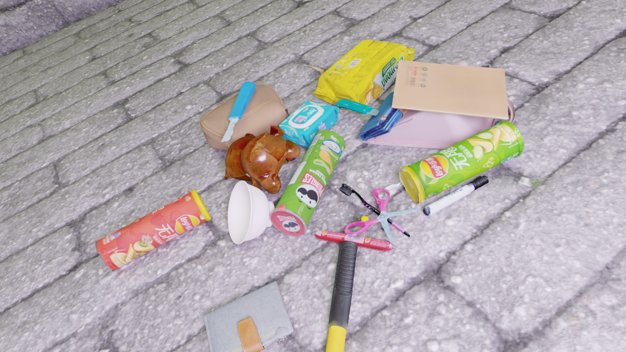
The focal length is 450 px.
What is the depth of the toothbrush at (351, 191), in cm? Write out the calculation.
Edge pixels: (339, 187), (410, 235)
True span across the line of sight ~ 15.5 cm
Span in the image = sqrt((410 - 339)**2 + (235 - 187)**2) = 86 px
Distance from the camera = focal length * true span / span in the image = 450 * 15.5 / 86 = 81.1 cm
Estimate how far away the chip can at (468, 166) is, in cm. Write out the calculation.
Edge pixels: (405, 188), (520, 133)
True span across the line of sight ~ 23.0 cm
Span in the image = sqrt((520 - 405)**2 + (188 - 133)**2) = 127 px
Distance from the camera = focal length * true span / span in the image = 450 * 23.0 / 127 = 81.5 cm
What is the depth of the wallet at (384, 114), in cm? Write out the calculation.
Edge pixels: (393, 92), (359, 137)
True span across the line of sight ~ 11.7 cm
Span in the image = sqrt((393 - 359)**2 + (137 - 92)**2) = 56 px
Distance from the camera = focal length * true span / span in the image = 450 * 11.7 / 56 = 94.0 cm
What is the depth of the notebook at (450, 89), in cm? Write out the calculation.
Edge pixels: (395, 84), (507, 95)
True span across the line of sight ~ 21.5 cm
Span in the image = sqrt((507 - 395)**2 + (95 - 84)**2) = 113 px
Distance from the camera = focal length * true span / span in the image = 450 * 21.5 / 113 = 85.6 cm
